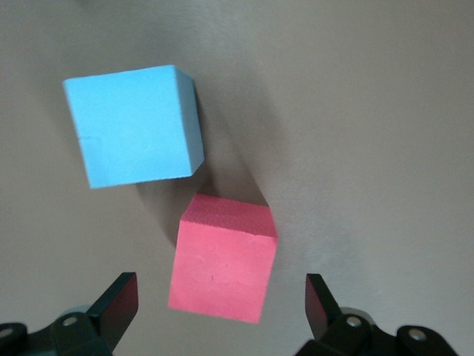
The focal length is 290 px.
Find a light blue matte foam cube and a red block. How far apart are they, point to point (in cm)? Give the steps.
Light blue matte foam cube: pixel (135, 116), depth: about 15.4 cm
Red block: pixel (227, 237), depth: about 17.0 cm
Gap in the image plane: about 8.4 cm
Depth gap = 17.0 - 15.4 = 1.6 cm
Straight-line distance = sqrt(gap in the image plane^2 + depth gap^2) = sqrt(8.4^2 + 1.6^2) = 8.6 cm
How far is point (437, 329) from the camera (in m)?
0.252
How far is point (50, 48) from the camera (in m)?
0.202
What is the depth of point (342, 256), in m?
0.237
